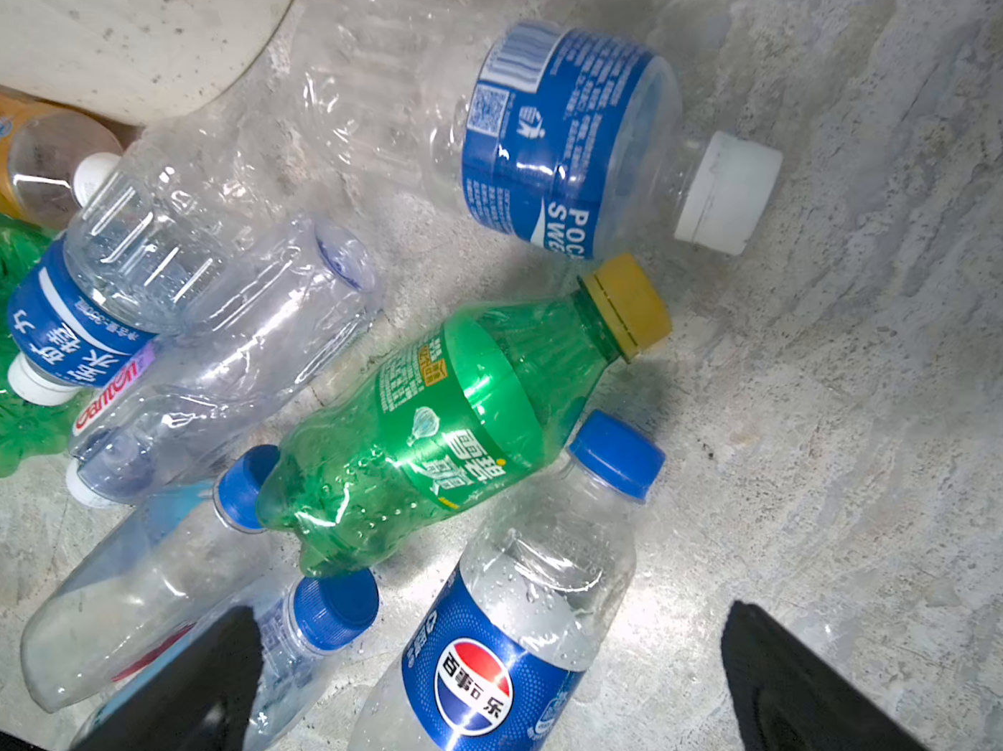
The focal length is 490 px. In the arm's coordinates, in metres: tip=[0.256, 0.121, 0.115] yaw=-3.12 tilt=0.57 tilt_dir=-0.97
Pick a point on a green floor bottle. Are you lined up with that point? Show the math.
Green floor bottle: at (467, 409)
Where the gripper would land: (554, 519)
Offset right in the image ≈ -0.022 m
Offset up in the image ≈ 0.035 m
Image right, in the arm's axes = (cos(yaw), sin(yaw)) = (cos(-3.12), sin(-3.12)) = (-1.000, -0.022)
Image up, in the arm's axes = (-sin(yaw), cos(yaw)) = (0.022, -1.000)
Move = offset right × image right + offset up × image up = -0.022 × (-1.000, -0.022) + 0.035 × (0.022, -1.000) = (0.023, -0.035) m
Goal = tip + move = (0.256, 0.121) + (0.023, -0.035) = (0.279, 0.086) m
Distance to move = √(0.023² + (-0.035)²) = 0.042 m
Lined up (within 0.02 m)? 0.042 ≥ 0.02, so no
